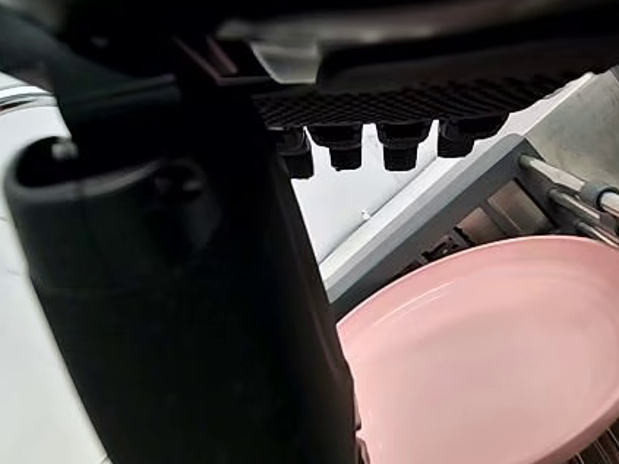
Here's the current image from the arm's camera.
is the spot at (464, 62) more distant from the lens than the spot at (366, 362)
Format: JSON
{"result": false}
The spot at (331, 416) and the spot at (426, 211): which of them is farther from the lens? Format: JSON
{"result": "spot at (426, 211)"}
What's the range from the camera to the spot at (259, 92) in centimeters? Format: JSON
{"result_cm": 6.7}
Distance, the spot at (366, 362) to the spot at (259, 92) in centimeters? Format: JSON
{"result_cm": 24.6}
depth from camera for the spot at (287, 433)
Give it in centimeters. Format: JSON
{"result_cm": 6.1}
What's the camera's distance to the spot at (606, 318) in centimeters? Format: JSON
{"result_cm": 17.6}
